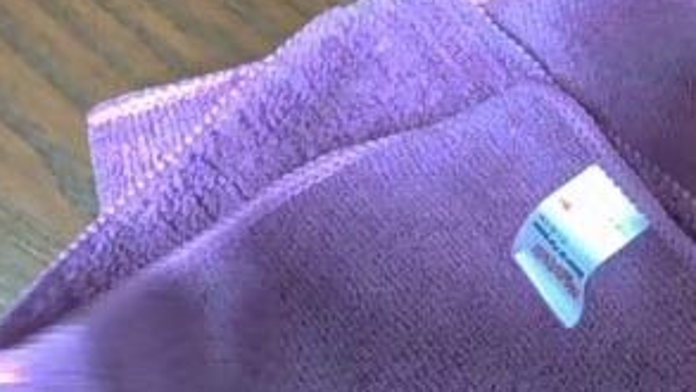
How far into the scene is pixel [666, 357], counting from the camera (cm)?
=> The camera is 17.7 centimetres from pixel [666, 357].
How far into the scene is pixel [290, 362], counting from the camera (cm)?
=> The camera is 17.6 centimetres from pixel [290, 362].
How far into the scene is pixel [117, 291], counting from the camera (cm)?
=> The camera is 17.4 centimetres from pixel [117, 291].
How far into the scene is pixel [267, 134], counting from the camera (cm)?
=> The camera is 18.4 centimetres from pixel [267, 134].
How far into the scene is pixel [685, 65], counting from the camera (cm)?
=> The camera is 19.7 centimetres from pixel [685, 65].
How far into the scene is pixel [312, 172], counting from the camera (cm)?
=> The camera is 18.3 centimetres from pixel [312, 172].
Tell me the distance from the viewpoint to pixel [464, 5]. Use cm.
=> Somewhere near 19.0 centimetres.
From pixel [117, 291], how far is pixel [464, 5] (cm)?
=> About 10.7 centimetres.
